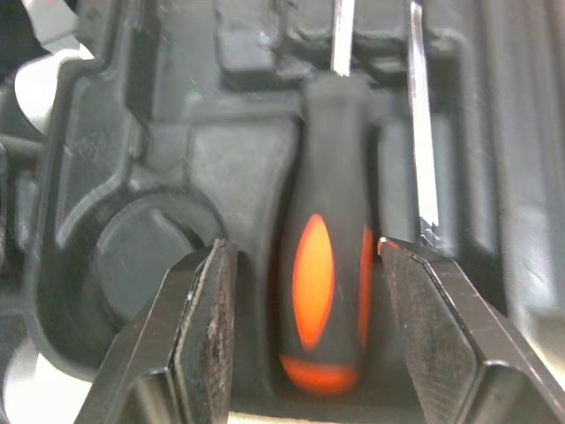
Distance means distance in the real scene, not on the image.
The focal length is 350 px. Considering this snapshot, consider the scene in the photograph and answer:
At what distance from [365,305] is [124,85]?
0.111 m

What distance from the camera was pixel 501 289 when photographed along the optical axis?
0.278 ft

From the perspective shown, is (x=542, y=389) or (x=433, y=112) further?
(x=433, y=112)

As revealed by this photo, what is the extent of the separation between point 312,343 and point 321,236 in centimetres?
2.7

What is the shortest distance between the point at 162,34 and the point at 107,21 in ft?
0.070

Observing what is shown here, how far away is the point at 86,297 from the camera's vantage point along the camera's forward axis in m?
0.110

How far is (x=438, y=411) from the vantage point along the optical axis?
0.219 feet

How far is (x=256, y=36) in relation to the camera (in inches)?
4.74

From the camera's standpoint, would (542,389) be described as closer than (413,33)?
Yes

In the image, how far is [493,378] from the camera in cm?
5.4

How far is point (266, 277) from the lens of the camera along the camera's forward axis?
9.8 cm

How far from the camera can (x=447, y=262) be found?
0.248 feet

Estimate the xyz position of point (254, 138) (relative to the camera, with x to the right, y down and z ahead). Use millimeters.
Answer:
(-9, -24, 110)

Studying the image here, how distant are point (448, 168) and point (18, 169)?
0.499ft

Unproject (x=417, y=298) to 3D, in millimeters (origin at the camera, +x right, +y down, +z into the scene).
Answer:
(29, 19, 75)

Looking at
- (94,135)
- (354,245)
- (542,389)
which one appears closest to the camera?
(542,389)

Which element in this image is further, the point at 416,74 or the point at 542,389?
the point at 416,74

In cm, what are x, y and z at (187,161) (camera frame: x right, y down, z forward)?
(-3.2, -1.7, 11.4)

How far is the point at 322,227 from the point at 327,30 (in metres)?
0.068

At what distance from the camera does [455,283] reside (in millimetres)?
69

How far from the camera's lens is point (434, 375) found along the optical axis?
0.068 m

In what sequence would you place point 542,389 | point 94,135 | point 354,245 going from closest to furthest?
point 542,389, point 354,245, point 94,135

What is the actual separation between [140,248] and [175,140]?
38mm
